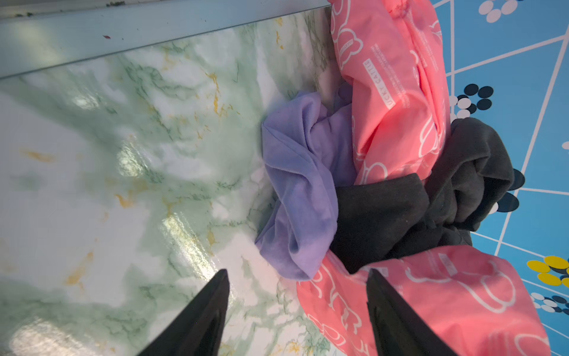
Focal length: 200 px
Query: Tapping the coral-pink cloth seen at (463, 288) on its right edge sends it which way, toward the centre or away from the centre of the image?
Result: toward the centre
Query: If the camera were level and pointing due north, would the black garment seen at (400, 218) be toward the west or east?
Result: east
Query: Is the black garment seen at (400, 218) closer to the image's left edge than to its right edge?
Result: no
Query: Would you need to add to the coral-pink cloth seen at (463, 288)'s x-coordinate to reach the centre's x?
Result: no
